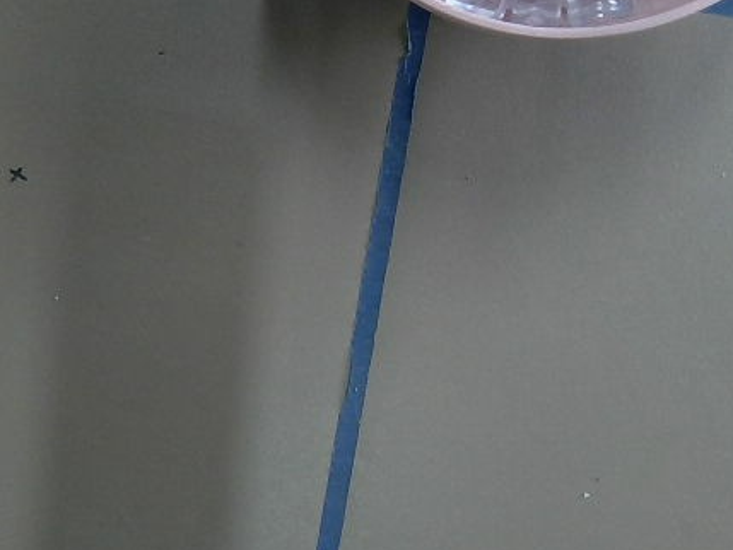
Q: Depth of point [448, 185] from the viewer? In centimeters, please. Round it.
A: Roughly 35 cm.
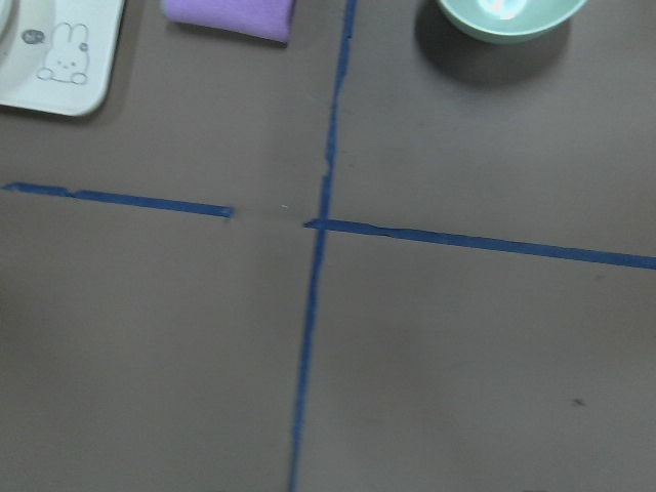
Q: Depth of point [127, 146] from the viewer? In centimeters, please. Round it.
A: Roughly 48 cm.
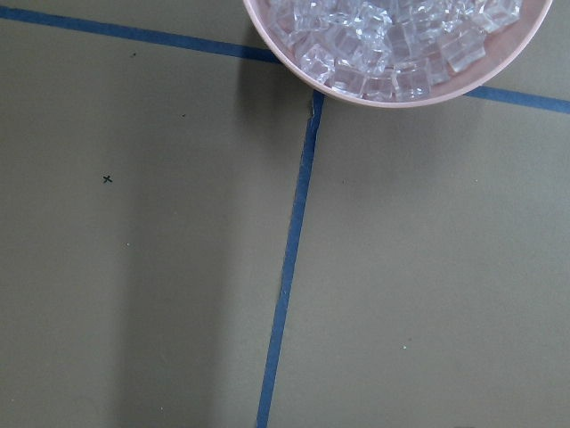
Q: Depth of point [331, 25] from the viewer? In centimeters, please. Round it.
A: Roughly 29 cm.
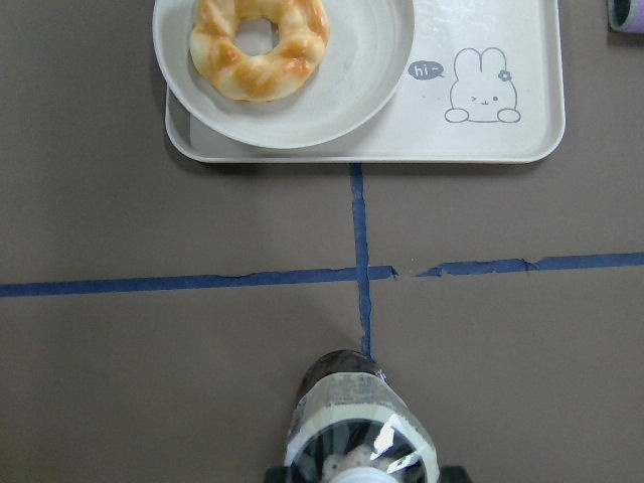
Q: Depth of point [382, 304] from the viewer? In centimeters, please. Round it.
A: Roughly 36 cm.
